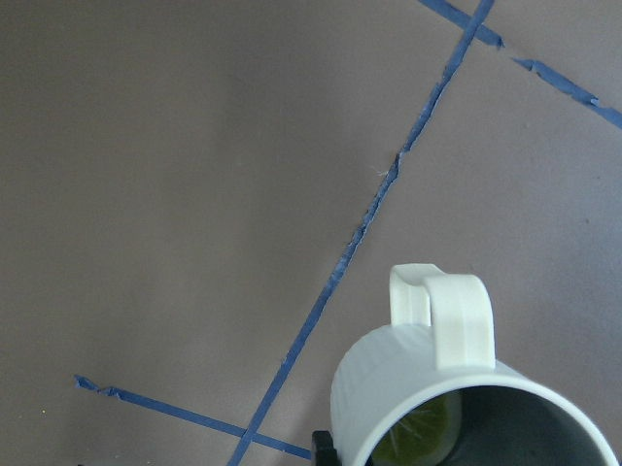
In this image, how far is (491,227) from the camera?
38.9 centimetres

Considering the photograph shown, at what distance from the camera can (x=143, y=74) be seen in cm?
32.1

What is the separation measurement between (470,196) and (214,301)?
231 millimetres

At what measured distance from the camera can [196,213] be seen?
1.162ft

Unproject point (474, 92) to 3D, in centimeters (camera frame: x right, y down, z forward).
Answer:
(12.8, -11.2, 35.3)

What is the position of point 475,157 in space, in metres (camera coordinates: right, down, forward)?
(0.134, -0.064, 0.369)

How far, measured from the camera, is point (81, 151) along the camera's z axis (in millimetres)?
330

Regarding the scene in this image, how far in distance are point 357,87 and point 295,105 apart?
4.8cm

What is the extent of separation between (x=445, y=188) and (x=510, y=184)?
57mm

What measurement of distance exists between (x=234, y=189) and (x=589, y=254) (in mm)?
321

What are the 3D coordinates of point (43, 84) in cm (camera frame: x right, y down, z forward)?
(-18.8, -10.6, 31.5)

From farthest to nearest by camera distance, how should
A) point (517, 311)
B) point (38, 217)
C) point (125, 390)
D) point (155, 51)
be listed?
point (517, 311), point (125, 390), point (38, 217), point (155, 51)

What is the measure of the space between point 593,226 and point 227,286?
0.325m

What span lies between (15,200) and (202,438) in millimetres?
257

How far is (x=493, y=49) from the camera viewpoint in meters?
0.346

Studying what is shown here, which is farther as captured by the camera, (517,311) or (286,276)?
(517,311)

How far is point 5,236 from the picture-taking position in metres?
0.341

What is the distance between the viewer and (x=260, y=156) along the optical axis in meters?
0.348

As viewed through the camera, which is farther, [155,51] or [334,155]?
[334,155]

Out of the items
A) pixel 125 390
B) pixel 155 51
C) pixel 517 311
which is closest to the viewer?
pixel 155 51

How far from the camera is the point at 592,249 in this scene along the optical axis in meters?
0.407

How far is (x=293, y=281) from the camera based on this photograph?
0.381m

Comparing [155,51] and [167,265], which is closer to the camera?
[155,51]
